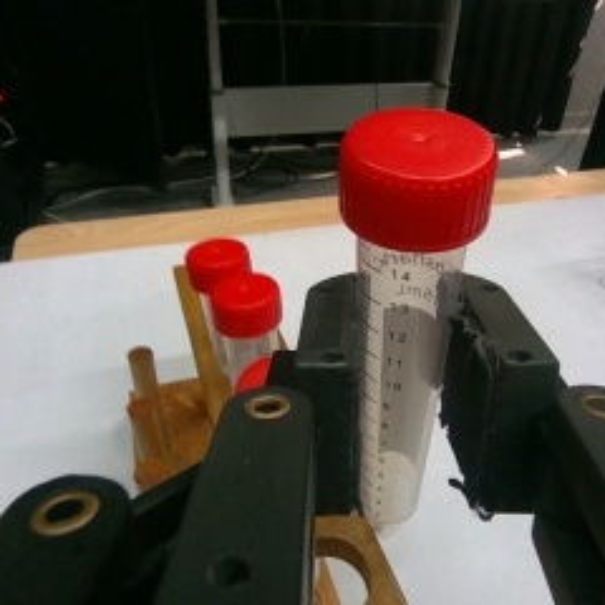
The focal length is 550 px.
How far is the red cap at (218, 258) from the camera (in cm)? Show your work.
Real span: about 2.0 cm
Opposite edges: (189, 275), (244, 244)
Span in pixels = sqrt((244 - 189)^2 + (275 - 244)^2) = 63 px
Distance from the camera = focal length * real span / span in pixels = 550 * 2.0 / 63 = 17.5 cm
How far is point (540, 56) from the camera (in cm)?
242.0
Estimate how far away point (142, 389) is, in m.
0.223
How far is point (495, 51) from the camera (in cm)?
232.7
